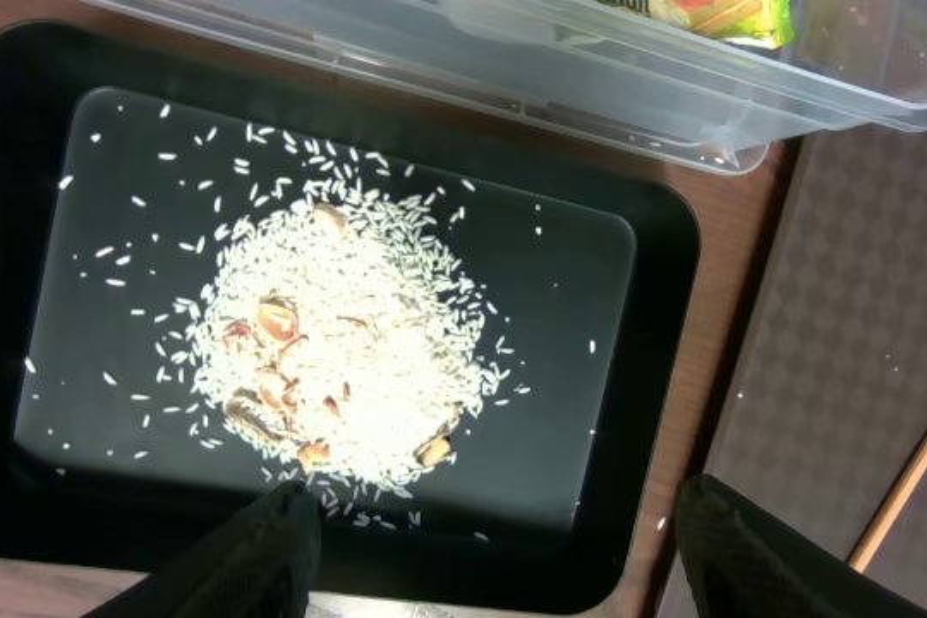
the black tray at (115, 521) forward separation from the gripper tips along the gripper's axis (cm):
9.6
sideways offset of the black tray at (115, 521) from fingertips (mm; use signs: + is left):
156
